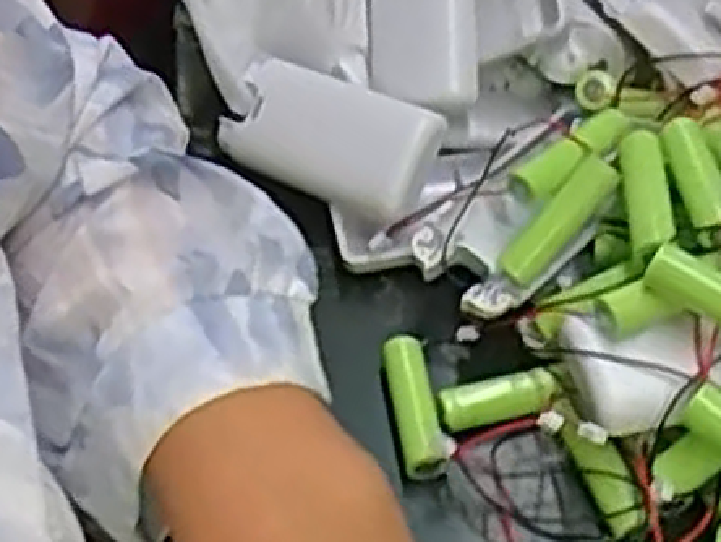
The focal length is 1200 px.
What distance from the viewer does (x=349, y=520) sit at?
31.3 cm

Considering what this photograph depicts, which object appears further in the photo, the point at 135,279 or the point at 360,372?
the point at 360,372

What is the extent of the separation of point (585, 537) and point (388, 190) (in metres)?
0.14

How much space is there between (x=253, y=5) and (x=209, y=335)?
18.6 centimetres

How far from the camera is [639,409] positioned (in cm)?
37.0

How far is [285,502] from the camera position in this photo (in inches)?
12.33

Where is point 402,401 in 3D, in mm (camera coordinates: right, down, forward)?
(14, 44, 402)

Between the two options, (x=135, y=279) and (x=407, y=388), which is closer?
(x=135, y=279)

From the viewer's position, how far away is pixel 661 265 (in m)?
0.36

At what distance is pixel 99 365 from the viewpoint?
350 mm

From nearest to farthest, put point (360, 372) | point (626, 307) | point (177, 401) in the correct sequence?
point (177, 401) → point (626, 307) → point (360, 372)

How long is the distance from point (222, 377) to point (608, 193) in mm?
153

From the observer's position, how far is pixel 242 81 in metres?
0.46

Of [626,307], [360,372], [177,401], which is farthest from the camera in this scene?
[360,372]

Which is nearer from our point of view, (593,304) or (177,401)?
(177,401)

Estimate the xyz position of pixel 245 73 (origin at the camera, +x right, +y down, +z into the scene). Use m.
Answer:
(-0.045, -0.076, 0.464)

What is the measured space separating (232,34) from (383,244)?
0.358 ft

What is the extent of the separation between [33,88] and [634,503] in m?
0.22

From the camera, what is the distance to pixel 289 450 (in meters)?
0.33

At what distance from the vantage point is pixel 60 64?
0.36 m

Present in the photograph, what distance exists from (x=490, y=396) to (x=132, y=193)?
0.13m

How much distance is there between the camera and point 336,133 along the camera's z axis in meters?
0.45

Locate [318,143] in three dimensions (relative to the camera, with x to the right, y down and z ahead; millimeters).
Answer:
(-16, -48, 448)
